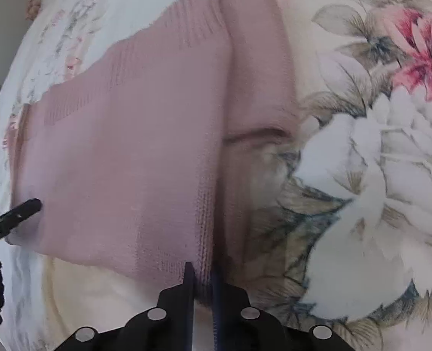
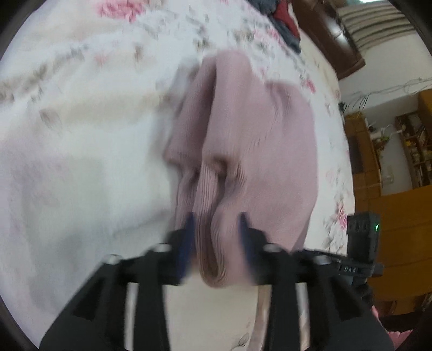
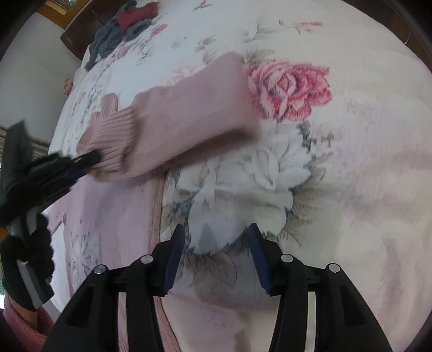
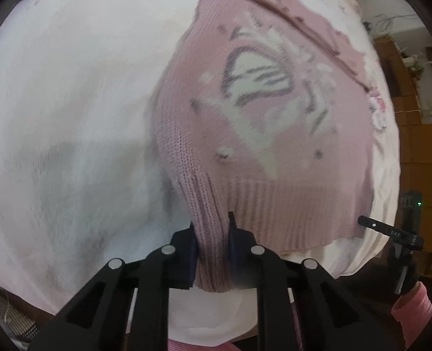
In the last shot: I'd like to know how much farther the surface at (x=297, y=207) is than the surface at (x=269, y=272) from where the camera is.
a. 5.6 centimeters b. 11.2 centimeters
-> b
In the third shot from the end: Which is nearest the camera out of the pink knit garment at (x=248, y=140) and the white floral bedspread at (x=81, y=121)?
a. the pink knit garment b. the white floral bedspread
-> b
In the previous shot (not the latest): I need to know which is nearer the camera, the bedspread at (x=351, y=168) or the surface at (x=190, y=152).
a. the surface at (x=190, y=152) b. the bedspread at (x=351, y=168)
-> b
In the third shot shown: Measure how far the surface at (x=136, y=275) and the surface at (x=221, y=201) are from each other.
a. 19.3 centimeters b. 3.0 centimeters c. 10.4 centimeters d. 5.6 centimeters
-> c
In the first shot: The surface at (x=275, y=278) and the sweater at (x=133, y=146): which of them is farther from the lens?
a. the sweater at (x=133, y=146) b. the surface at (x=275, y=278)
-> a
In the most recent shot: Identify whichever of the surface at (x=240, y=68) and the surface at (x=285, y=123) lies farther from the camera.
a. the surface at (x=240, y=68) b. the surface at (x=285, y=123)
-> b
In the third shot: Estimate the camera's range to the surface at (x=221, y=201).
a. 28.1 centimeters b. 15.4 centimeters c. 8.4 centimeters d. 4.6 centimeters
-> b
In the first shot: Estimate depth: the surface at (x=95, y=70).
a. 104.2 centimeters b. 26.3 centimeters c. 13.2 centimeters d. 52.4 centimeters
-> b
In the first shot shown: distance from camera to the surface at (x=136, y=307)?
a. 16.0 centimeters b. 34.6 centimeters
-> a
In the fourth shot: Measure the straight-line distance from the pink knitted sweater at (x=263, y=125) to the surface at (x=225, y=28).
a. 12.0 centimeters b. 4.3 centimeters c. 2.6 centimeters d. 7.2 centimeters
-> a
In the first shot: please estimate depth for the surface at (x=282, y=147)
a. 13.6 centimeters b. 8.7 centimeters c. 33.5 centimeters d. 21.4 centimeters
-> a
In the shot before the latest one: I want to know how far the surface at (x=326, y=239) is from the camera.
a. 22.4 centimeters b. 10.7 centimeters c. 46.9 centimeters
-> b
